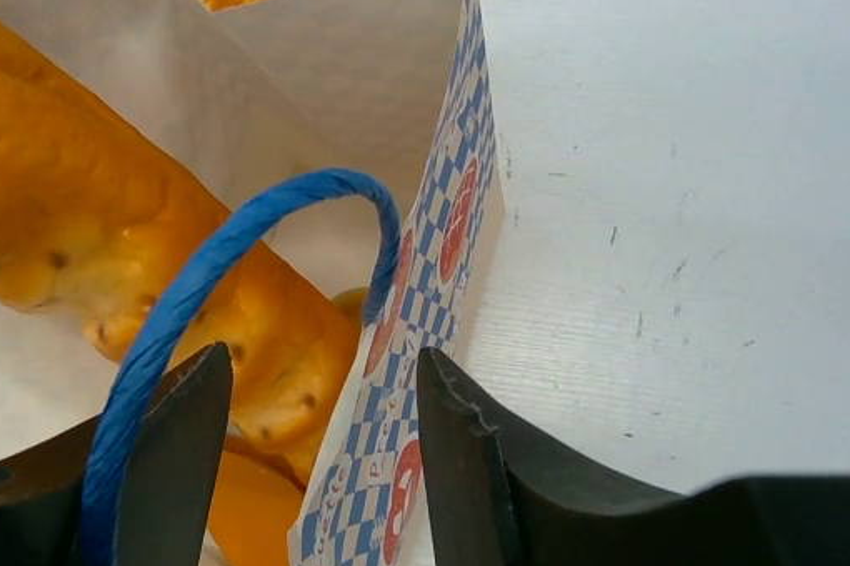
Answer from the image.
**Question:** How close are the fingertips to the paper bag at (357, 72), distance-wise? In cm, please. No need to be exact. Tell me briefly.
**Answer:** Estimated at 12 centimetres.

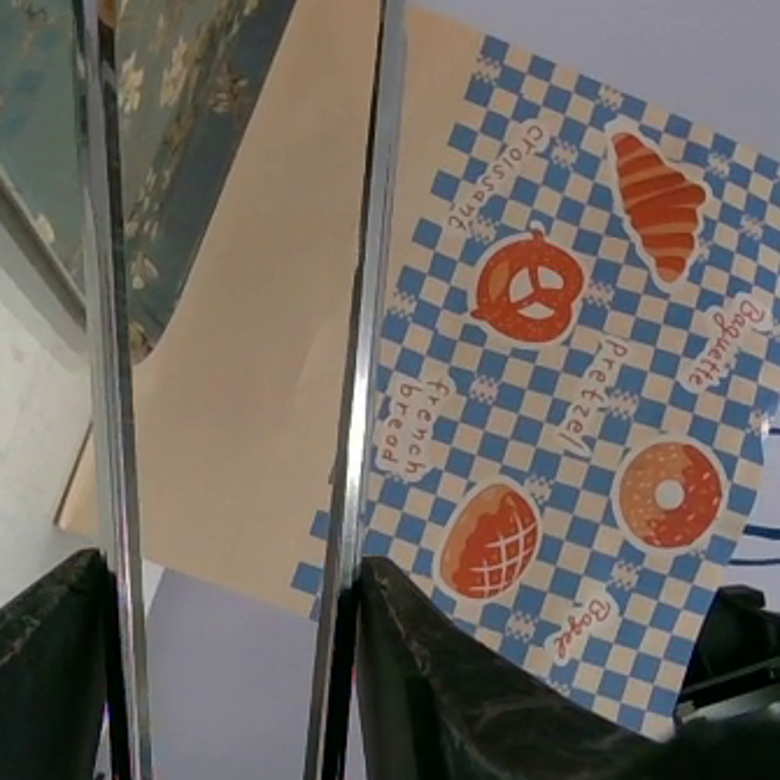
**Question:** How close are the fingertips to the paper bag at (594, 252), distance-wise? In cm, please. No need to be exact. Tell me briefly.
**Answer:** Estimated at 33 centimetres.

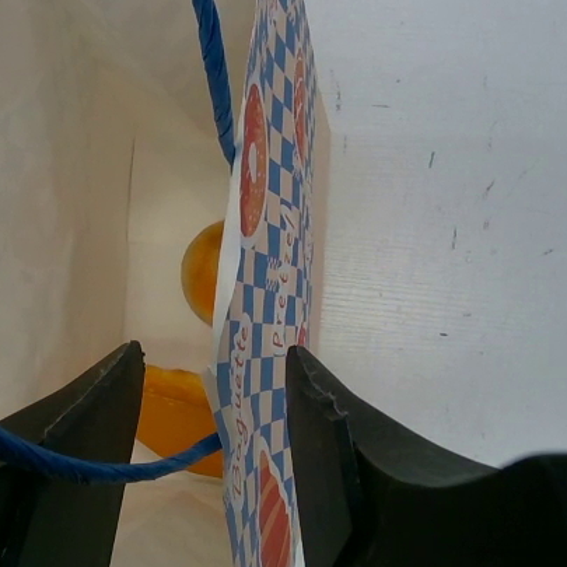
**Question:** How close are the fingertips to the orange pastry at (202, 254), distance-wise? In cm, please. No need to be exact. Tell me briefly.
**Answer:** Estimated at 23 centimetres.

